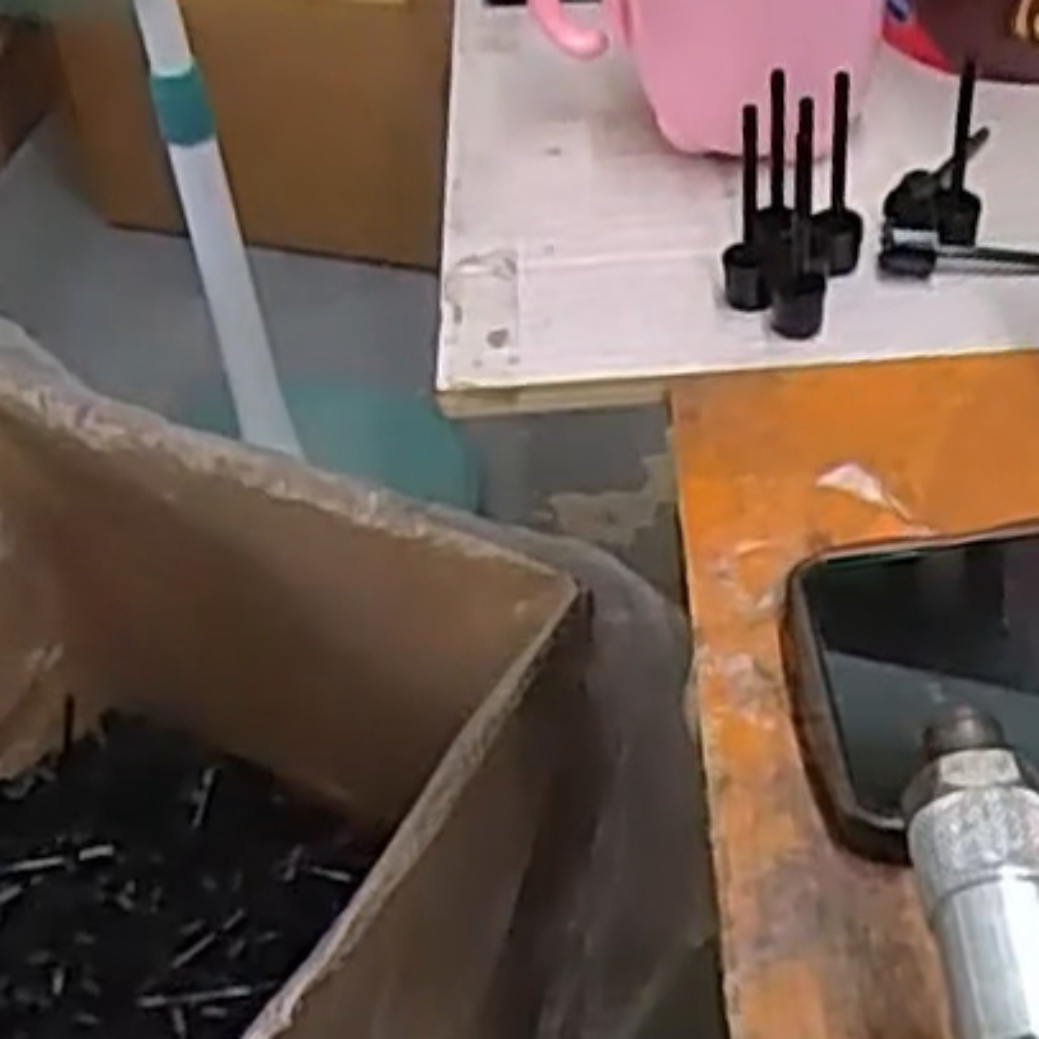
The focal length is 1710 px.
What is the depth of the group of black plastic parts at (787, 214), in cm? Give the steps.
Opposite edges: (843, 70), (808, 340)
Actual size ~ 7.6 cm
Size in pixels = sqrt((843 - 808)**2 + (340 - 70)**2) = 272 px
Distance = focal length * actual size / size in pixels = 1710 * 7.6 / 272 = 47.8 cm
